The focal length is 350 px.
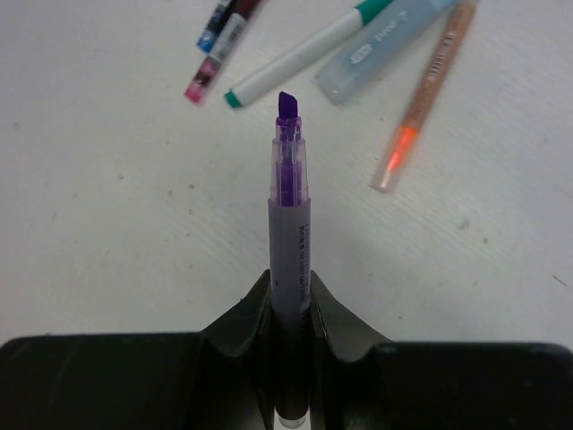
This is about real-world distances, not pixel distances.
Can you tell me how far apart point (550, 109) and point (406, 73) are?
0.084 metres

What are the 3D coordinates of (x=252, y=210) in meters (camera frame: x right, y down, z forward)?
(-0.026, -0.007, 0.224)

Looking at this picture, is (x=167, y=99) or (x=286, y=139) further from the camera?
(x=167, y=99)

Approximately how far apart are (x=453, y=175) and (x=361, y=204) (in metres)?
0.057

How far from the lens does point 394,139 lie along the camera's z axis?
8.30 inches

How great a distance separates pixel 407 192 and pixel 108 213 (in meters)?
0.196

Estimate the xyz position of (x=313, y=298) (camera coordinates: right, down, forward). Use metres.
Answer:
(0.006, 0.024, 0.108)

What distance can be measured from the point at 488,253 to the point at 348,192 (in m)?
0.090

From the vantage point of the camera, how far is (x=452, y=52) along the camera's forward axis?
19.9 cm

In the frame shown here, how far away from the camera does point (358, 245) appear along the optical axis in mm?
217

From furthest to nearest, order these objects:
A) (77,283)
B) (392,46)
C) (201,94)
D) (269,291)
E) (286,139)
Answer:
(77,283), (201,94), (392,46), (269,291), (286,139)

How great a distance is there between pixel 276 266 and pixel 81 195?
205 mm

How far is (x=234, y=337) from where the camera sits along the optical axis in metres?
0.082

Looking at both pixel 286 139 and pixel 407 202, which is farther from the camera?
pixel 407 202

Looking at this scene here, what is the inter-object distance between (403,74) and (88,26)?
20.8 cm

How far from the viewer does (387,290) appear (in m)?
0.216

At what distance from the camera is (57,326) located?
0.248 meters

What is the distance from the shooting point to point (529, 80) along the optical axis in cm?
20.0

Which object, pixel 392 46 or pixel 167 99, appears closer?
pixel 392 46

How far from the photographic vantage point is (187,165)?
22.8 centimetres

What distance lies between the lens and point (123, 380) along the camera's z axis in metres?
0.035

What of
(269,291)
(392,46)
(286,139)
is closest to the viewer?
(286,139)

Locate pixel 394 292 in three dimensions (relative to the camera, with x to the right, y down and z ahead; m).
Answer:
(0.062, 0.044, 0.216)
